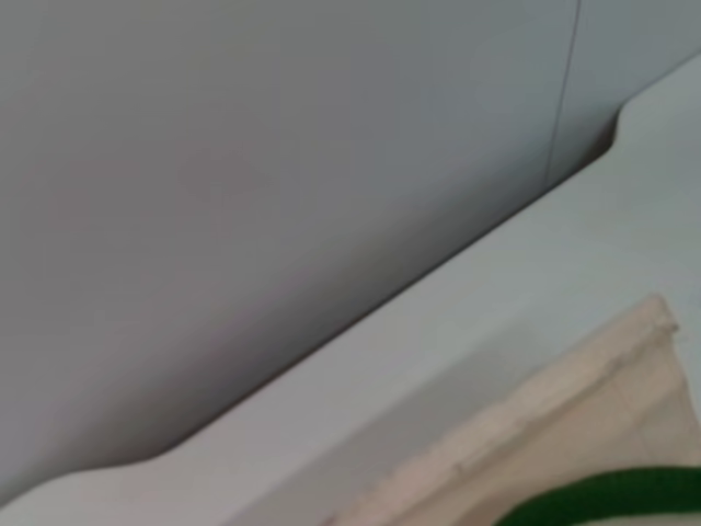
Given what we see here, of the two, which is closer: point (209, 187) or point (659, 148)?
point (209, 187)

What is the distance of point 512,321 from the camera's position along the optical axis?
0.327 m

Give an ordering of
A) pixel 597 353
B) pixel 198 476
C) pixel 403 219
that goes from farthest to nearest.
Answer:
pixel 403 219
pixel 198 476
pixel 597 353

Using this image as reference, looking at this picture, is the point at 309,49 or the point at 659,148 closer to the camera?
the point at 309,49

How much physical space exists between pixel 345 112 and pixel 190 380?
14.5 centimetres

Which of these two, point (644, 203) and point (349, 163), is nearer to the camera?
point (349, 163)

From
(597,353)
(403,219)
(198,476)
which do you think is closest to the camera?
(597,353)

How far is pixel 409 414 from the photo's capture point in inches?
11.79

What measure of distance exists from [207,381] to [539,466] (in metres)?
0.167

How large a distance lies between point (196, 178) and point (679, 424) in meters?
0.195

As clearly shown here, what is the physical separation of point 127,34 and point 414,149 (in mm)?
158

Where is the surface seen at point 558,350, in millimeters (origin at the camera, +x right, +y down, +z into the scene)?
(101, 40, 317)

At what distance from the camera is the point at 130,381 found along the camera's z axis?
0.292m

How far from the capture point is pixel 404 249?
14.52 inches

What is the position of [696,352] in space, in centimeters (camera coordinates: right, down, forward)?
(16.3, 4.0, 31.1)

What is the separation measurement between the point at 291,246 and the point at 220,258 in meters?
0.038

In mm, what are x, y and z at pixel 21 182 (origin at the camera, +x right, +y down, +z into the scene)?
(-98, -25, 205)

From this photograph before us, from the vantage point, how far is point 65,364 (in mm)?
262

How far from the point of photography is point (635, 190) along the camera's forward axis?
0.379m

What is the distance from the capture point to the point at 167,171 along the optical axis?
23.7 cm

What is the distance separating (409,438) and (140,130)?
170mm

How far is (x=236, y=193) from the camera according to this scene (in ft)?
0.867

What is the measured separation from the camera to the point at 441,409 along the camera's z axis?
0.986 feet
